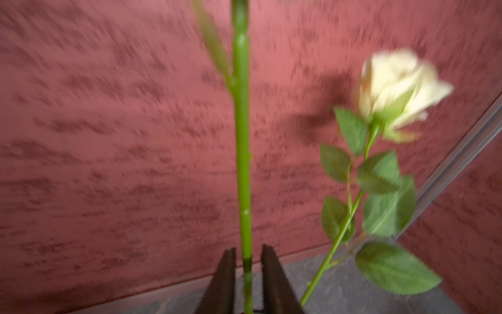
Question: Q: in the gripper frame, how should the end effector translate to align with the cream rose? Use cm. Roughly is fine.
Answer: right: 13 cm, up: 7 cm

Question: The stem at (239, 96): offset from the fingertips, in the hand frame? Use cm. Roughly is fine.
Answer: left: 0 cm, up: 8 cm, back: 0 cm

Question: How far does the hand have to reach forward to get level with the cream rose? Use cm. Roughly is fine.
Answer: approximately 10 cm

